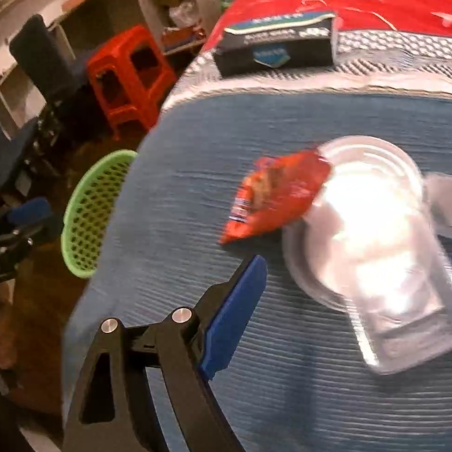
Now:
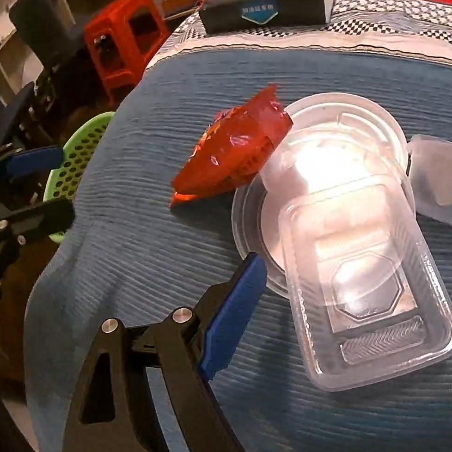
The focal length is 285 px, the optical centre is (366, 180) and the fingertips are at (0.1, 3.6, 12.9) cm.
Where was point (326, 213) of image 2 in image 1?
[361, 240]
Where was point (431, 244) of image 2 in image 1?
[450, 258]
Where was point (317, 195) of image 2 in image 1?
[352, 226]
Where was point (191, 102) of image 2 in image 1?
[218, 146]
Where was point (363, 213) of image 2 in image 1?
[392, 238]
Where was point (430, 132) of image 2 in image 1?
[439, 164]
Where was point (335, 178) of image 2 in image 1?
[364, 211]
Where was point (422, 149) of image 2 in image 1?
[435, 184]
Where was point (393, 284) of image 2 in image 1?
[422, 292]
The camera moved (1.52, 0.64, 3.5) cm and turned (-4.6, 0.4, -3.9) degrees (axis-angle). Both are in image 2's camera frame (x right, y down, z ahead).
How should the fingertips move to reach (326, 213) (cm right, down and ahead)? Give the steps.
Same point in image 1: (361, 240)
Lens distortion: small
Without the rotation = (361, 240) rotated by (4.6, -0.4, 3.9) degrees = (356, 216)
Shift in x = 356 - 326 = 30 px
Pixels from centre = 356 - 366 = -10 px
Depth = (focal length * move right - pixels from centre * move ahead) / shift = (285 * 1.52 - (-10) * 3.5) / 30 = (433.2 - (-35)) / 30 = 468.2 / 30 = 15.6 cm
Right of the camera = (x - centre x) * depth / focal length = (326 - 366) * 15.6 / 285 = -2.2 cm
Down from the camera = (y - centre y) * depth / focal length = (213 - 180) * 15.6 / 285 = 1.8 cm
Offset = (right, down, depth) - fingertips = (-2.2, 1.8, 15.6) - (0.1, 3.6, 12.9) = (-2.3, -1.8, 2.7) cm
Would the fingertips close on that exact spot? no
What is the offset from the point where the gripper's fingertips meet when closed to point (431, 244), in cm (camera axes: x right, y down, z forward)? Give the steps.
Same point in image 1: (450, 258)
Lens distortion: small
Without the rotation = (450, 258) rotated by (4.6, -0.4, 3.9) degrees = (442, 239)
Shift in x = 442 - 431 = 11 px
Pixels from centre = 442 - 366 = 76 px
Depth = (focal length * move right - pixels from centre * move ahead) / shift = (285 * 1.52 - 76 * 3.5) / 11 = (433.2 - 266) / 11 = 167.2 / 11 = 15.2 cm
Right of the camera ≈ 3.6 cm
Down from the camera ≈ 3.6 cm
Offset = (right, down, depth) - fingertips = (3.6, 3.6, 15.2) - (0.1, 3.6, 12.9) = (3.5, 0.0, 2.3) cm
Would the fingertips close on that exact spot? no
